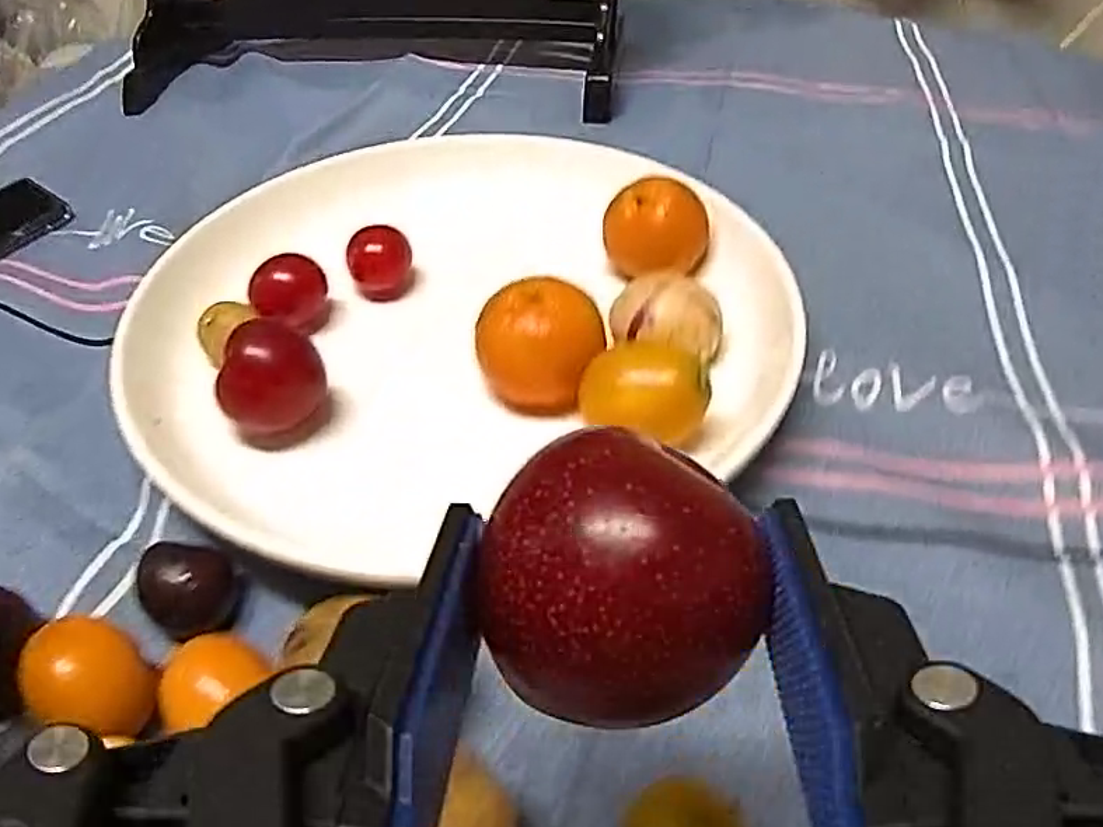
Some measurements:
**Which way should the wrinkled dark fruit at 184,585 slide to reach the farther side edge of the photo, left or right?**
Right

**Splitting the picture with one vertical line so the wrinkled dark fruit at 184,585 and the dark red fruit at 627,579 land on different sides, which side gets the dark red fruit at 627,579: left or right?**
Right

